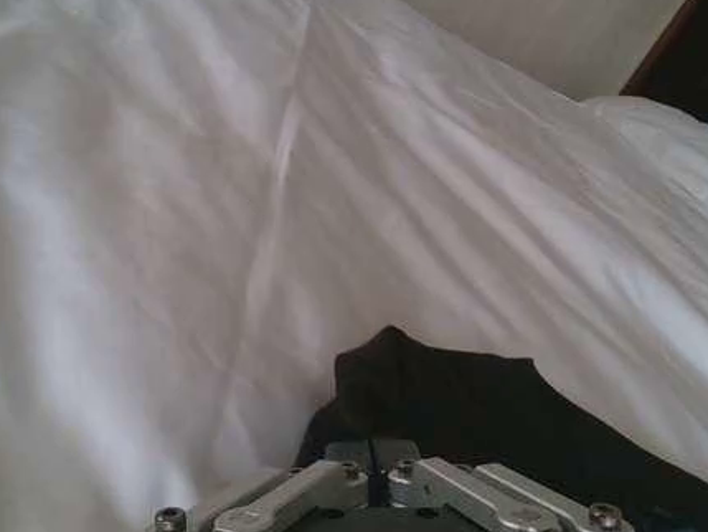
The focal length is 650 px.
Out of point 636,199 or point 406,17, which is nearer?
point 636,199

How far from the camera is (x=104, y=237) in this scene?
0.285 metres

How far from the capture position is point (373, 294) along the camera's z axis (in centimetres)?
35.9

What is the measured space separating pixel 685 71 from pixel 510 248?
10.614ft

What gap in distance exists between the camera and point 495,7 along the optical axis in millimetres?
3170

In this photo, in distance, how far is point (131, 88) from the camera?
0.432m

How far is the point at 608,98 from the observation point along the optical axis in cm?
152.2

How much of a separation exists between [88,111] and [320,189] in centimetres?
14.7

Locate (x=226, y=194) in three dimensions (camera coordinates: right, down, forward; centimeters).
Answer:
(-7.1, -3.9, 36.3)

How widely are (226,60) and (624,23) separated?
3.205 metres

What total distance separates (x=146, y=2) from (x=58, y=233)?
37.7cm

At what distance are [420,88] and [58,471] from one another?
0.628 metres

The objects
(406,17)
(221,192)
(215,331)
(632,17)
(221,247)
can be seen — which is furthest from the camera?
(632,17)

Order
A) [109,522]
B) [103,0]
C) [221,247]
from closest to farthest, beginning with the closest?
[109,522] < [221,247] < [103,0]

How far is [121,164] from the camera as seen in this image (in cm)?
34.0

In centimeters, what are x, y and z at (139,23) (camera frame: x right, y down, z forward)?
(-17.5, -19.7, 53.6)

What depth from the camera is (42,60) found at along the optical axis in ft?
1.311

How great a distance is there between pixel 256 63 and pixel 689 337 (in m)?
0.415

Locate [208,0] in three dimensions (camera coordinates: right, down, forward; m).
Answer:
(-0.141, -0.256, 0.641)

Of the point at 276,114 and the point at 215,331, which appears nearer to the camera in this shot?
the point at 215,331

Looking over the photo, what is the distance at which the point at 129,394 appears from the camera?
0.225 meters

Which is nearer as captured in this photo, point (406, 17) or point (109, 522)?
point (109, 522)

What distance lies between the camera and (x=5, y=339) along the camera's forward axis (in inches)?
8.76
